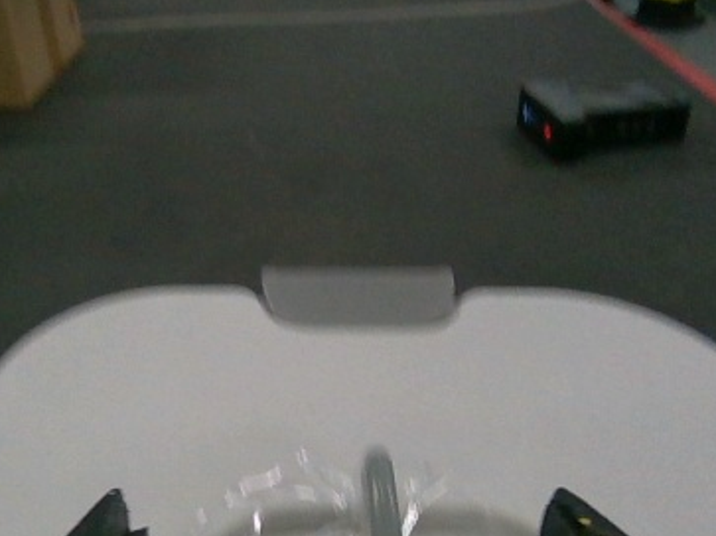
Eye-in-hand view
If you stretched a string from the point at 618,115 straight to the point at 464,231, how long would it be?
22.4 cm
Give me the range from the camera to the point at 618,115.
78.6 cm
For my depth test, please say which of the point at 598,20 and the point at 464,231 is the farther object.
The point at 598,20
